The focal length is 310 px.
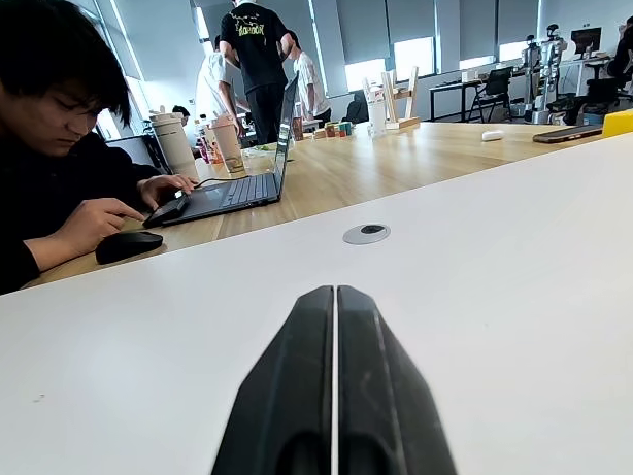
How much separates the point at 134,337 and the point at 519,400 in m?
0.297

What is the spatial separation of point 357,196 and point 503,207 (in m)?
0.237

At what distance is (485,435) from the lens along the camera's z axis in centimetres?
14.5

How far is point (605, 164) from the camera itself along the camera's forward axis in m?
0.429

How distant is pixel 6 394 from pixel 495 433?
35.1 centimetres

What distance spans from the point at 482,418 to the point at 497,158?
1.822 ft

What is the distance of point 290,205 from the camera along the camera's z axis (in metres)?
0.587

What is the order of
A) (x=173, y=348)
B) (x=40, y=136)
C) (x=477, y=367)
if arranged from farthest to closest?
(x=40, y=136) → (x=173, y=348) → (x=477, y=367)

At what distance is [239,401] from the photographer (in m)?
0.058

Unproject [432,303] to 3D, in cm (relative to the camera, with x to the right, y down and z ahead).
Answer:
(9.2, 5.2, 24.1)

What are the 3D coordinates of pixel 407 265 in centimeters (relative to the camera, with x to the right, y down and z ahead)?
(8.8, 2.7, 29.6)

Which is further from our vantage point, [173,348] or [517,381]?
[173,348]

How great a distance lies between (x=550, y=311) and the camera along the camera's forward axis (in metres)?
0.209

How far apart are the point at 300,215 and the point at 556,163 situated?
39.4 centimetres

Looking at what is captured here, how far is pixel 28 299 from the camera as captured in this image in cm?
39.8

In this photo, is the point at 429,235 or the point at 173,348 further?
the point at 429,235

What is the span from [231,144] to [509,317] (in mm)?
1007

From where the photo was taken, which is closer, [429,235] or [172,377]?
[172,377]

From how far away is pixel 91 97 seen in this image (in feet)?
1.822

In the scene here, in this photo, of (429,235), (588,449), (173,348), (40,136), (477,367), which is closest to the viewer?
(588,449)

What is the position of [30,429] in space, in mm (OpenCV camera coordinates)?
(-195, 131, 205)

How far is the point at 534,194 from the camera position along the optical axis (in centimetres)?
38.6

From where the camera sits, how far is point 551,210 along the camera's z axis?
0.339 m
